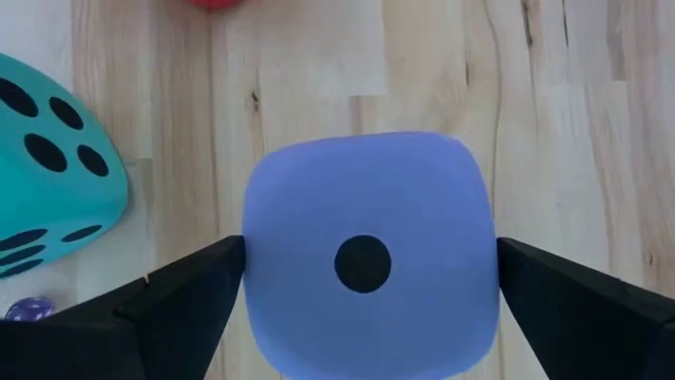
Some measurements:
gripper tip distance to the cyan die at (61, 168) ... 0.13 meters
